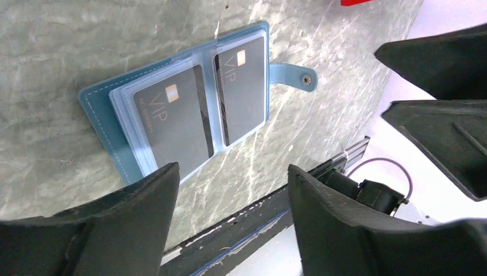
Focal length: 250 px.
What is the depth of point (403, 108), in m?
0.15
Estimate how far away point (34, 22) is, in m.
0.11
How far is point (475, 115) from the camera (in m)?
0.14
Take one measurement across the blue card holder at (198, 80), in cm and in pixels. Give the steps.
Real size ≈ 16.9 cm
Edge pixels: (104, 146), (309, 68)
Apparent size = sqrt((309 - 104)^2 + (146 - 68)^2) = 219 px
